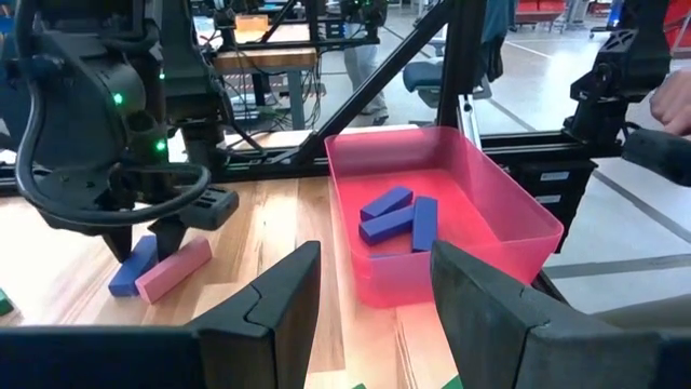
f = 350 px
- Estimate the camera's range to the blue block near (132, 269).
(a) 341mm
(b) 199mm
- a
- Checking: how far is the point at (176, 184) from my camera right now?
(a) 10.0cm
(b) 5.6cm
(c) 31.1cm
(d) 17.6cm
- c
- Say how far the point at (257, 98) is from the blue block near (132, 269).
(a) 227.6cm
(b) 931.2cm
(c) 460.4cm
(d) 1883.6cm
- a
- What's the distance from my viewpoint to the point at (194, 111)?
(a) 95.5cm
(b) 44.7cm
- b
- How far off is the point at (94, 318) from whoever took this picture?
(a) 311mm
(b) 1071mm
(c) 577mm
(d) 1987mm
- a
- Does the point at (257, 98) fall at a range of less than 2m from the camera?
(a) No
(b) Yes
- a
